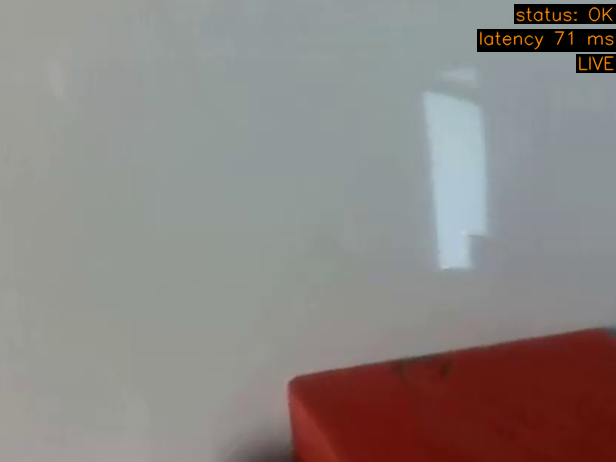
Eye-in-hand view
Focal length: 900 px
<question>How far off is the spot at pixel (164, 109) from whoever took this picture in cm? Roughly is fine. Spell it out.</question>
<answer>Thirteen centimetres</answer>
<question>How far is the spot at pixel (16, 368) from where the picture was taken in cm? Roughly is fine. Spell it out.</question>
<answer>Thirteen centimetres</answer>
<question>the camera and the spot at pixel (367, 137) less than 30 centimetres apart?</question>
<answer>Yes</answer>
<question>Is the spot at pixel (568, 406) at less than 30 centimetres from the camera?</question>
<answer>Yes</answer>
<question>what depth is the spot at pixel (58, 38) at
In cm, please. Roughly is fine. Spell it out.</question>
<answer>Twelve centimetres</answer>
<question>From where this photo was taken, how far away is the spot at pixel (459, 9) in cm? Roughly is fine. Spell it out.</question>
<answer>Fourteen centimetres</answer>
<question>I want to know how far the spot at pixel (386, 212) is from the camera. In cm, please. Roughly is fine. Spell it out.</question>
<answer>Fourteen centimetres</answer>
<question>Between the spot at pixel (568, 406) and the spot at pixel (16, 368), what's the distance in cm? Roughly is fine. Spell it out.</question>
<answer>Eight centimetres</answer>
